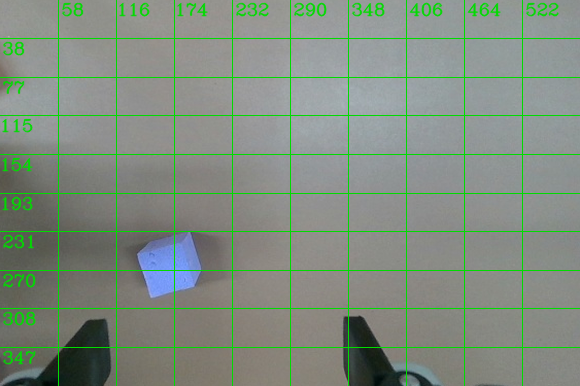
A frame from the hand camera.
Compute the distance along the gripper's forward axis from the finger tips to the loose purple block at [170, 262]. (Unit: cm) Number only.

32.7

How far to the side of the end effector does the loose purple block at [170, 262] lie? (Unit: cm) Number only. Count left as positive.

+9.0

